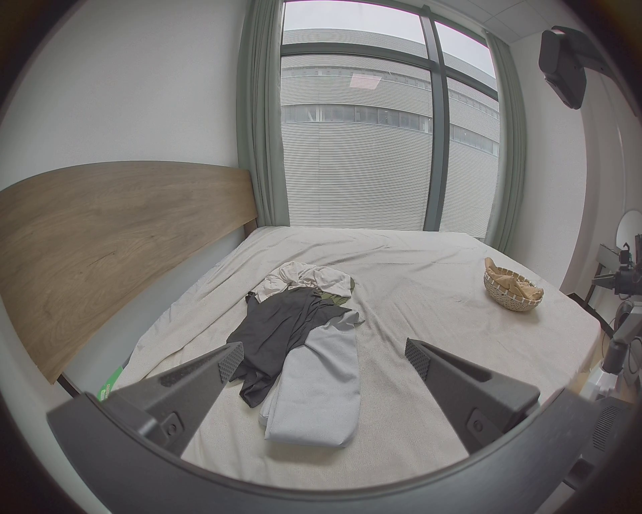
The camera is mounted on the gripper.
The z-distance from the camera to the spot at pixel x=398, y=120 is 118 cm.
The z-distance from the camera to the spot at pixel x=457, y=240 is 116 cm.
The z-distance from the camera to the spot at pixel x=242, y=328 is 38 cm.
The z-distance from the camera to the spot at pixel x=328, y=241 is 108 cm.
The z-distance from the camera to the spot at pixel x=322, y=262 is 79 cm.
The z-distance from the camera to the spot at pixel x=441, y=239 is 118 cm.
